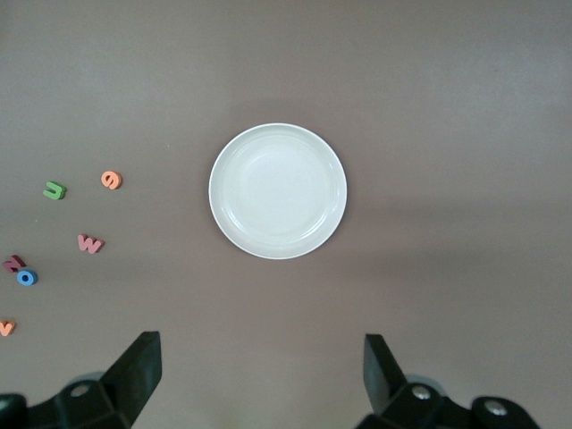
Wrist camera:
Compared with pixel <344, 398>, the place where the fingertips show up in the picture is higher.
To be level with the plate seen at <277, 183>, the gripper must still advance 36.1 cm.
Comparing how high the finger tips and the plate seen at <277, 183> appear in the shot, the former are lower.
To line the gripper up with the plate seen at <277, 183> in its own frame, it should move 0.2 cm to the left and 6.6 cm up.
